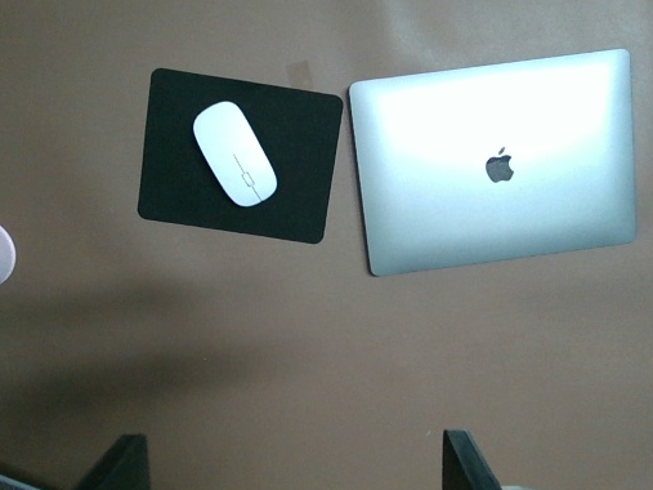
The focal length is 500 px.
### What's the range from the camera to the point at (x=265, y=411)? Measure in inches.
Approximately 22.9 in.

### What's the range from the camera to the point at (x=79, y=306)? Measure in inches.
Approximately 22.1 in.

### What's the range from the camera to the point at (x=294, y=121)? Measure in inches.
Approximately 21.2 in.

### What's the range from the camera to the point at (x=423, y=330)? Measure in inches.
Approximately 22.5 in.

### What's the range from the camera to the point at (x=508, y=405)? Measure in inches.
Approximately 23.1 in.

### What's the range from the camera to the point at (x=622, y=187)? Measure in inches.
Approximately 21.5 in.

